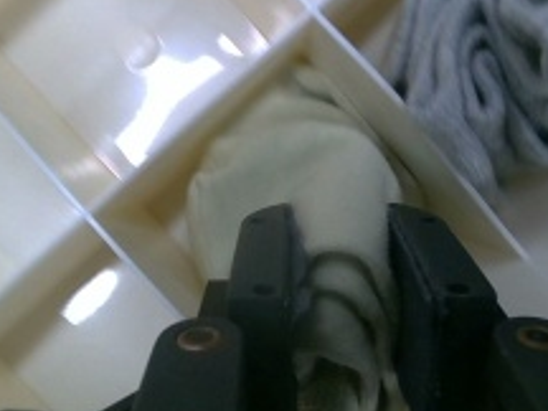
> For this image, determine the depth of the spot at pixel (313, 16). Measure in centimeters.
10.3
> Tell me which of the grey sock seen at (544, 52) and the spot at pixel (46, 242) sits nearer to the lens.
grey sock seen at (544, 52)
> How far is the spot at pixel (44, 209) from me, looking through this camera in centimeters?
14.9
> Compare the depth of the spot at pixel (117, 272) and the spot at pixel (432, 13); which is closer to the camera?
spot at pixel (432, 13)
> In the actual world, the grey sock seen at (544, 52) is how far from the spot at pixel (493, 62) in centimeters?
1.6
> Could you estimate how far the spot at pixel (493, 62) is from the camera in centimeters?
9.7
> What's the distance between the spot at pixel (432, 13) and the spot at pixel (44, 209) in centimeters?
10.9
